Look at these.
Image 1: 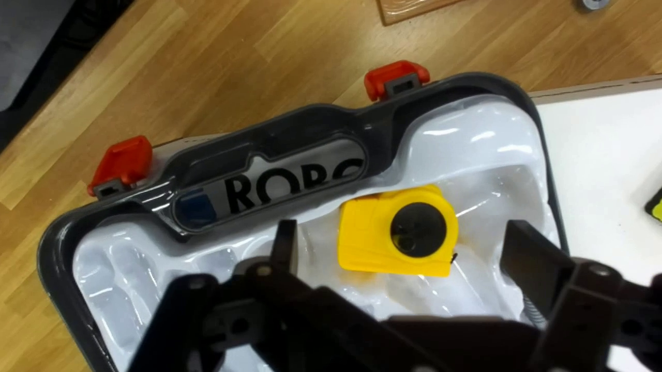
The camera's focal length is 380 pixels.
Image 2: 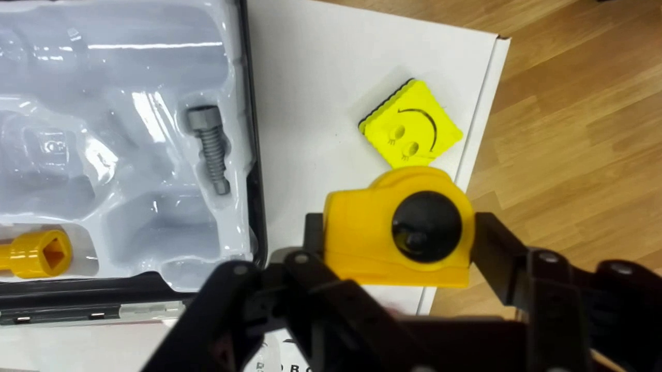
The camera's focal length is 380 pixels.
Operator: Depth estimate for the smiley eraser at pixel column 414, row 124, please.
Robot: 25.0 cm.
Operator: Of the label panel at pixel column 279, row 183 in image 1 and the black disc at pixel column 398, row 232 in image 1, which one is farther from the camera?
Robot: The label panel.
